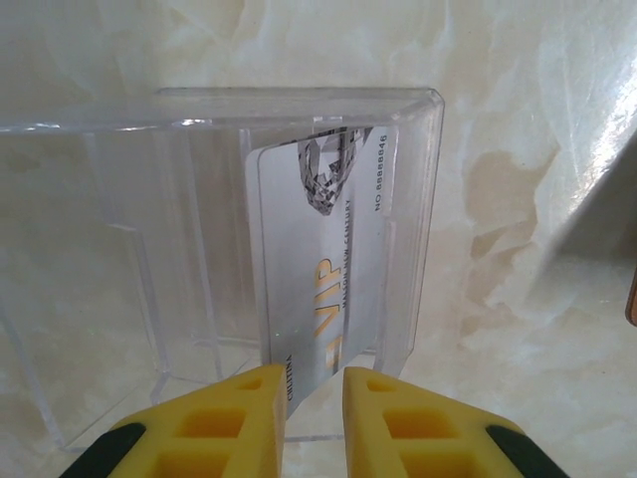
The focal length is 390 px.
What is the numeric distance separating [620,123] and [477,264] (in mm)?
62

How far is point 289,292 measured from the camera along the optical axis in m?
0.11

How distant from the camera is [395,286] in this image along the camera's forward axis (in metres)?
0.15

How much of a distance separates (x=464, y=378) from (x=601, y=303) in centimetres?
6.2

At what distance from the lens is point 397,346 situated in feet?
0.55

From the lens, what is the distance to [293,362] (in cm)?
12.1

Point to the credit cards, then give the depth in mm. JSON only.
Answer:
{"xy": [323, 269], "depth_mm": 118}

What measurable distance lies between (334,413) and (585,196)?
14.1 centimetres

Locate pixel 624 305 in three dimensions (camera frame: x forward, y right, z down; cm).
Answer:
(14.7, 11.8, 2.4)

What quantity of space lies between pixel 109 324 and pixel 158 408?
134 mm

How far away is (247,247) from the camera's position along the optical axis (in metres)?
0.16

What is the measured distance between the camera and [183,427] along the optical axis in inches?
2.62

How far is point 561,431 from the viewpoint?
0.581ft

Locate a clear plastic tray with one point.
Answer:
(299, 100)

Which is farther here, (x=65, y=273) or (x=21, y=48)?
(x=65, y=273)

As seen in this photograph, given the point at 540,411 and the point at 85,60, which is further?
the point at 540,411

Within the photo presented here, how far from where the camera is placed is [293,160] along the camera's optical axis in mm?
96

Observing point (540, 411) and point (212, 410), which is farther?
point (540, 411)

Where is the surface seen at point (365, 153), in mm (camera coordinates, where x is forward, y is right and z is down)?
(117, 16, -26)
